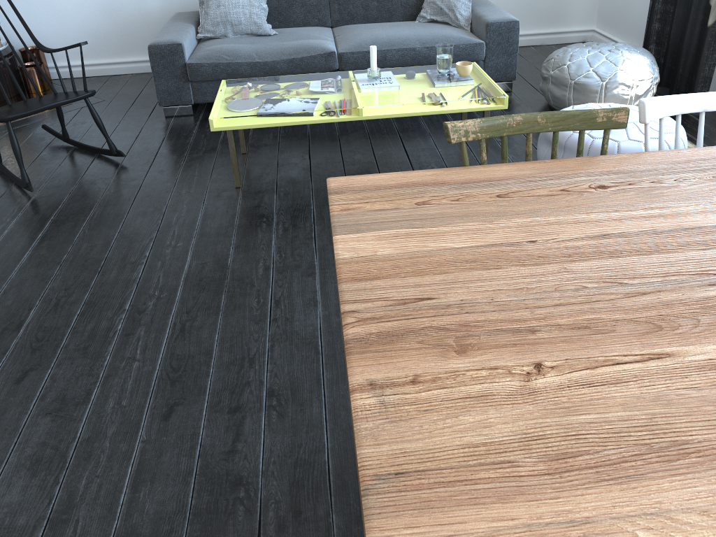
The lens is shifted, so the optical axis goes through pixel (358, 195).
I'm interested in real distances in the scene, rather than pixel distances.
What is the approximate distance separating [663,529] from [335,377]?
4.25 feet

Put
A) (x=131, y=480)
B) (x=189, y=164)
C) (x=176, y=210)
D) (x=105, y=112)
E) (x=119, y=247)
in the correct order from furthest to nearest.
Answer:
1. (x=105, y=112)
2. (x=189, y=164)
3. (x=176, y=210)
4. (x=119, y=247)
5. (x=131, y=480)

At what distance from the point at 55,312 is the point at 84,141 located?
1.76m

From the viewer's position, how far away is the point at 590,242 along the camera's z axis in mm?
1189

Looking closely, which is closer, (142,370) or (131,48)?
(142,370)

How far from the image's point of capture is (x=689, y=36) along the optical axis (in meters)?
3.69

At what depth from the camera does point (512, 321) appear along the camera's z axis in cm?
99

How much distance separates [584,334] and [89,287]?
1.98 meters

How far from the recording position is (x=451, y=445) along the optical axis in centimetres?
78

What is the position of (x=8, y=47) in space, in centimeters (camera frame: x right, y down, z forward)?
(-260, -109, 458)

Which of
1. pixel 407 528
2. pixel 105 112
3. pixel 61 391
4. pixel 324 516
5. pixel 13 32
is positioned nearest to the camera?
pixel 407 528

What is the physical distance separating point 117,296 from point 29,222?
2.86 ft

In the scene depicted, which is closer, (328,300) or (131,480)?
(131,480)

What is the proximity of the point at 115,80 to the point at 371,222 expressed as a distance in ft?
13.7

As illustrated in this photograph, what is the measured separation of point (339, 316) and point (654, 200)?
3.80 ft

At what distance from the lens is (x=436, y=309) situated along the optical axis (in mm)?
1030

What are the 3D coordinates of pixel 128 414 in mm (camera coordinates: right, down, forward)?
(-667, 638, 1788)

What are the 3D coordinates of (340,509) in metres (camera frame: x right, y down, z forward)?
(-0.04, 0.76, 1.49)

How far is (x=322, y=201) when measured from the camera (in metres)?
2.91

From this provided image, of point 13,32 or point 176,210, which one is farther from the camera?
point 13,32

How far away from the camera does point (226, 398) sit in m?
1.83

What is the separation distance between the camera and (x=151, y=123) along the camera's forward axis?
395 centimetres

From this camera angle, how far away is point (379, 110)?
2.93 metres
